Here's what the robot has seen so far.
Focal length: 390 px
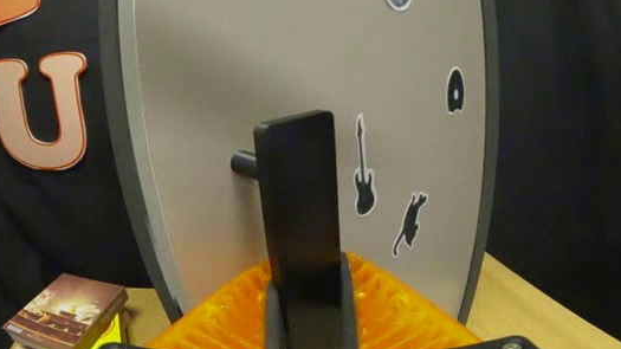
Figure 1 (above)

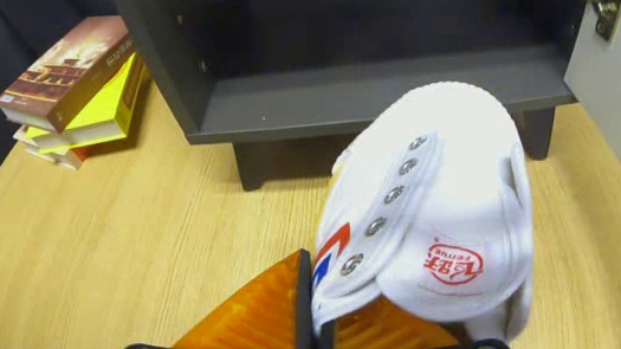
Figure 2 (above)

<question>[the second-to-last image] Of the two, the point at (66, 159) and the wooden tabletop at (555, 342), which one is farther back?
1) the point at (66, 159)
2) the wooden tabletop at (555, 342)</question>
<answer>1</answer>
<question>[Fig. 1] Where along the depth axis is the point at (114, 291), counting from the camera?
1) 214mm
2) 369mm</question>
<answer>1</answer>
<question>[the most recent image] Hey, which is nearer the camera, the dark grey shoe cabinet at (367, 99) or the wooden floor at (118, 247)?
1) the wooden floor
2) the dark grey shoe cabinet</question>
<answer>2</answer>
